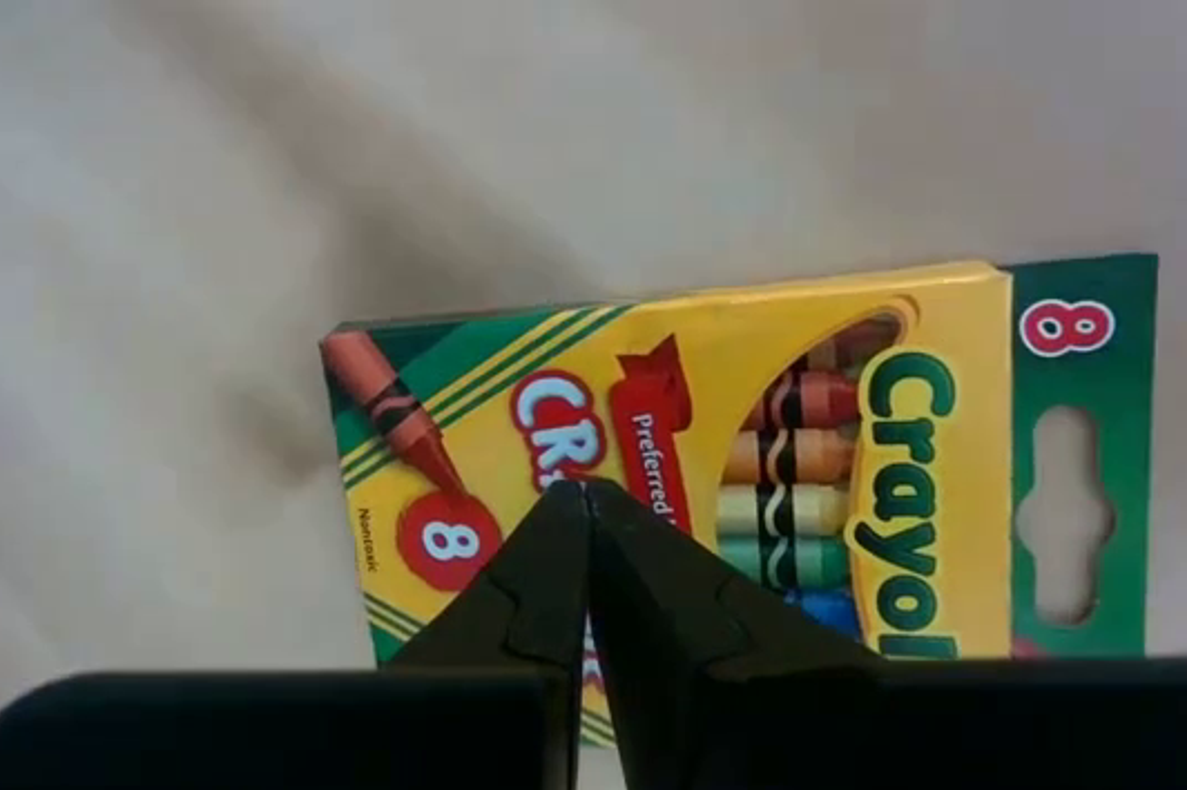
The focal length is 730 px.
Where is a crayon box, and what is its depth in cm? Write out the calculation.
Position in the image: (808, 411)
Edges: (345, 483), (1147, 453)
Span in the image = sqrt((1147 - 345)**2 + (483 - 453)**2) = 803 px
Real span ~ 10.2 cm
Distance from the camera = focal length * real span / span in the image = 730 * 10.2 / 803 = 9.3 cm
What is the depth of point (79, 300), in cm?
11.9
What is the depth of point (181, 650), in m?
0.13
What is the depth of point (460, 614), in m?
0.07
